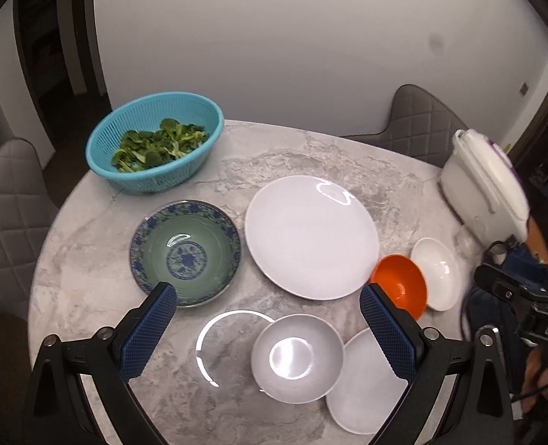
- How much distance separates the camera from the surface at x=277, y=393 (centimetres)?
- 22.4 centimetres
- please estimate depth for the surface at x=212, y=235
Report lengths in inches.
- 12.4 inches
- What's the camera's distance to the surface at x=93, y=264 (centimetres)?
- 27.6 centimetres
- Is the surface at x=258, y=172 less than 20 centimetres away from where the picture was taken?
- no
